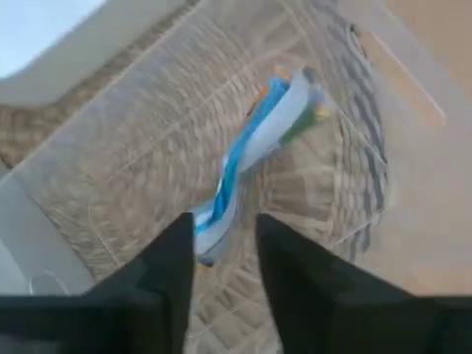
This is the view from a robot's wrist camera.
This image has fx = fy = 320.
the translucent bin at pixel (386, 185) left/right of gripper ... right
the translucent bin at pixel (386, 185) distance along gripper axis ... 0.075 m
